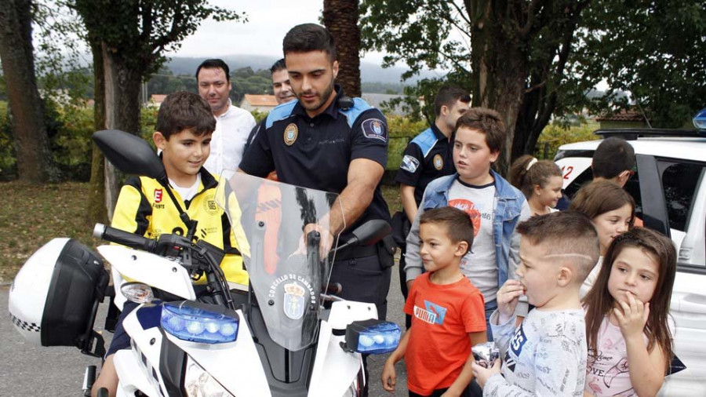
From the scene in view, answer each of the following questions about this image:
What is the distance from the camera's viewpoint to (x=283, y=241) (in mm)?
2131

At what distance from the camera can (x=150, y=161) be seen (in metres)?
2.08

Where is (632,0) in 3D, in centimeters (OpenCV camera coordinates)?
(634, -449, 1380)

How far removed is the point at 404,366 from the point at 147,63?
21.5 feet

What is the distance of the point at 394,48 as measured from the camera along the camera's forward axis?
20750 millimetres

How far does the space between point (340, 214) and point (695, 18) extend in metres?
10.4

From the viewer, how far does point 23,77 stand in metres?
14.9

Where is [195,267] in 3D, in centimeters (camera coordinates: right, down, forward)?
(-57, 25, 219)

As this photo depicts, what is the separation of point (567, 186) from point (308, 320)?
312cm

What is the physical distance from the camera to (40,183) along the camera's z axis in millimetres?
15570

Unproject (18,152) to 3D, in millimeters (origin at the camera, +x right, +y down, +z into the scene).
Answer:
(-8509, -1167, 15477)

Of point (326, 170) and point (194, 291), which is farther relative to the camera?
point (326, 170)

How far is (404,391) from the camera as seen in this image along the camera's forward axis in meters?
4.28

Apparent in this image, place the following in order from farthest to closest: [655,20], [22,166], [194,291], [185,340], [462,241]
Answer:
1. [22,166]
2. [655,20]
3. [462,241]
4. [194,291]
5. [185,340]

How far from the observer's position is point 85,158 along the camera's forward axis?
1686cm

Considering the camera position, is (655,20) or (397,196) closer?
(655,20)

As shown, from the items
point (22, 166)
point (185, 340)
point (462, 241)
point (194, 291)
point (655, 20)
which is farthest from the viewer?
point (22, 166)

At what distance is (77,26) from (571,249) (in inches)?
495

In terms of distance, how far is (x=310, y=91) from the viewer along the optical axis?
115 inches

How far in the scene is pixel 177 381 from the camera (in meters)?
1.83

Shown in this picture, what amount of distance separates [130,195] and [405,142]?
16262 millimetres

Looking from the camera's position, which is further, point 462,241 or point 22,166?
point 22,166

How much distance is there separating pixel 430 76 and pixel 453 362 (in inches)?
769
